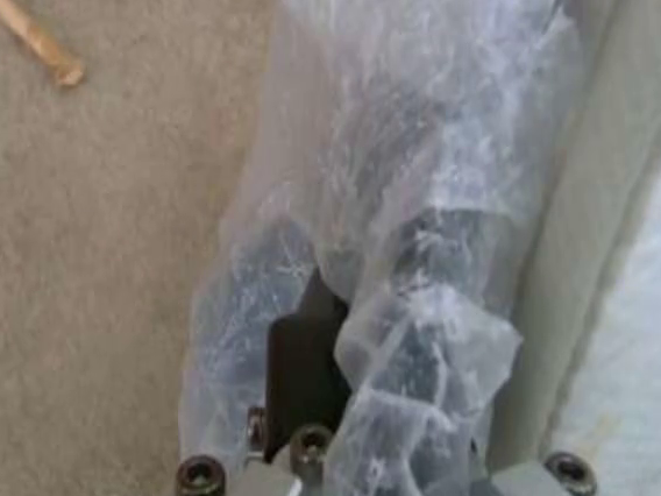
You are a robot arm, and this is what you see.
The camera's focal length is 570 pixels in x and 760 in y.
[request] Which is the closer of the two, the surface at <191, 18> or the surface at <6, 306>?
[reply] the surface at <6, 306>
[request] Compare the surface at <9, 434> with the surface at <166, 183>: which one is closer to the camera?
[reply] the surface at <9, 434>
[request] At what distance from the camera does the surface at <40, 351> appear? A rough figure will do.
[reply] 15 inches
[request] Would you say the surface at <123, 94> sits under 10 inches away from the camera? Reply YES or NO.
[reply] NO
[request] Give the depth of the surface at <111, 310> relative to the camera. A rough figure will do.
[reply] 15 inches
